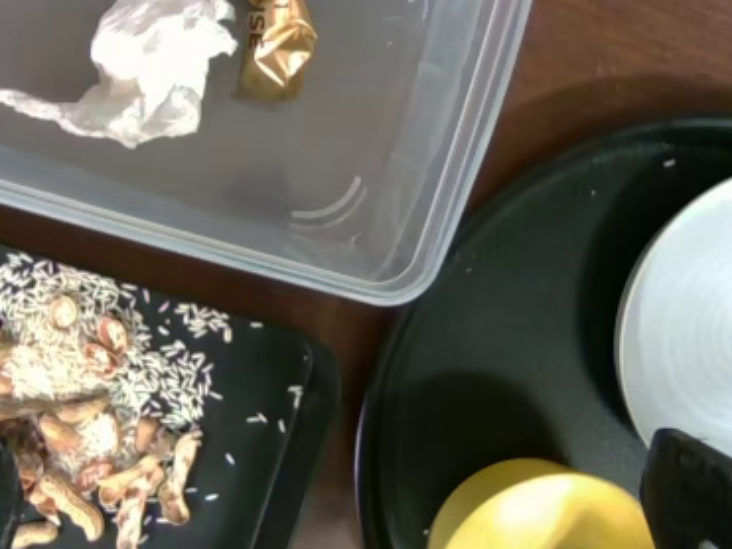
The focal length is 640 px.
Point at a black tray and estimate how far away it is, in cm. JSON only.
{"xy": [496, 390], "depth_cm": 34.7}
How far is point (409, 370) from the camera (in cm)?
34.0
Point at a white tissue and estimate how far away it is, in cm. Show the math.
Pixel: (162, 34)
Endpoints: (67, 130), (230, 4)
Apparent size = sqrt((230 - 67)^2 + (130 - 4)^2) = 206 px
Physical size ≈ 9.1 cm
Distance = focal length * physical size / apparent size = 640 * 9.1 / 206 = 28.3 cm
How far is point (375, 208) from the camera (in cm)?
32.9
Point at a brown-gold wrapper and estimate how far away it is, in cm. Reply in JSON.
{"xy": [281, 24], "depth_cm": 28.5}
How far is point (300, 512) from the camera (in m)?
0.329
